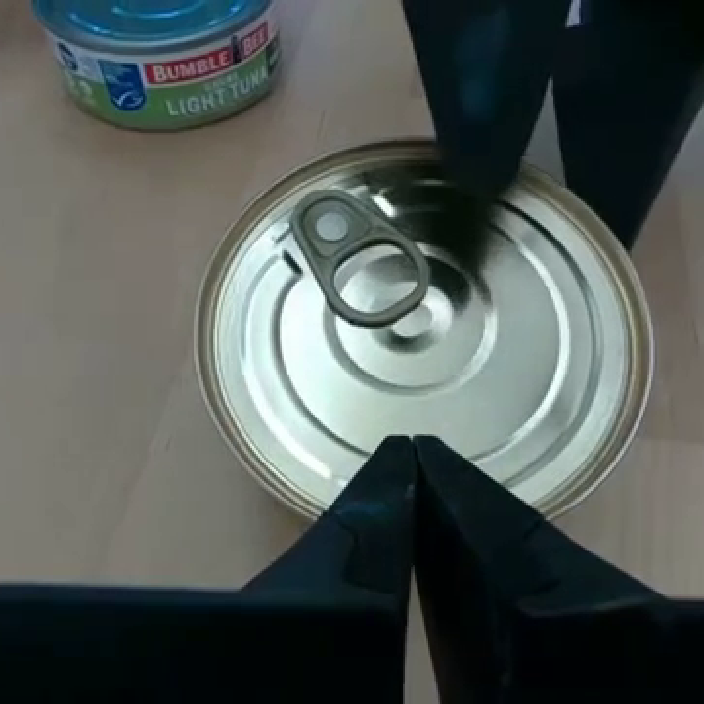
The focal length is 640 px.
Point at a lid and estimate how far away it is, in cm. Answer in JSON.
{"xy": [505, 368], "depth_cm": 12.3}
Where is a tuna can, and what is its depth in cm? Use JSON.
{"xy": [167, 61], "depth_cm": 19.8}
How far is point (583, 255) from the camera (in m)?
0.13
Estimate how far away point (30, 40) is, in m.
0.24
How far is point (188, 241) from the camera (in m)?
0.19
